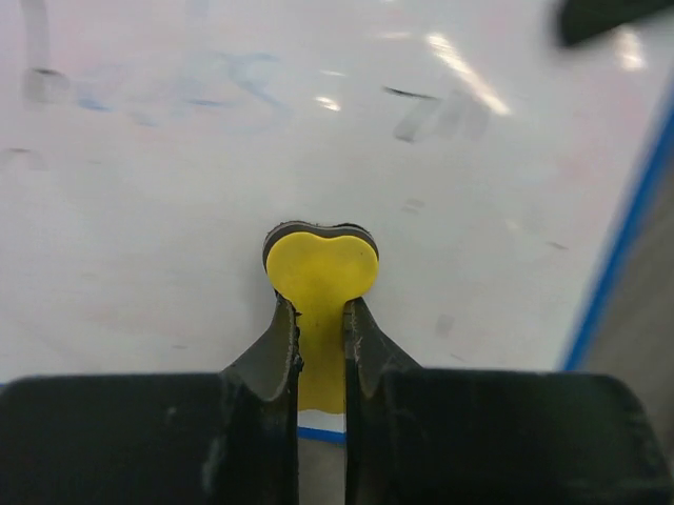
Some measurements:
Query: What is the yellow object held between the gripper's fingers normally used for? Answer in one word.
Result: Erasing
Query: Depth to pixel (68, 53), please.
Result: 0.135 metres
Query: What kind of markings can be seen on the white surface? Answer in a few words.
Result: Faint, smudged blue and dark writing
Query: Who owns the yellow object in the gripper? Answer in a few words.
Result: Can't tell from the photo
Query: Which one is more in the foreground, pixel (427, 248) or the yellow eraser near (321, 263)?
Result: the yellow eraser near (321, 263)
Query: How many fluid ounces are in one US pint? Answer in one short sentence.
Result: One US pint is 16 US fluid ounces.
